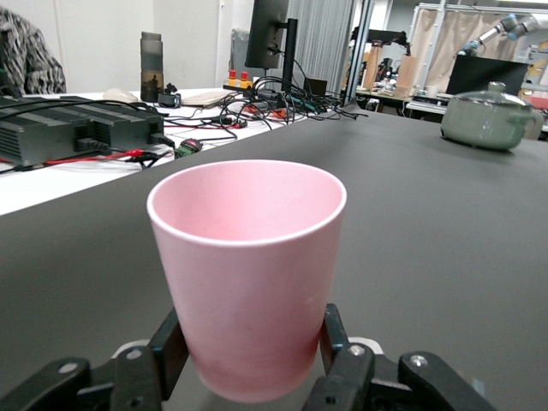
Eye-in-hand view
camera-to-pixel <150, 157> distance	52 cm.
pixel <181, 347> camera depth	15 cm.
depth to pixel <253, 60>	113 cm.
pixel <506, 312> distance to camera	28 cm.
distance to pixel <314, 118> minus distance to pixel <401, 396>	106 cm.
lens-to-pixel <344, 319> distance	25 cm.
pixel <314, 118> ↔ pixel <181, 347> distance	110 cm.
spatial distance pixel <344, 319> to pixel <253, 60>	107 cm.
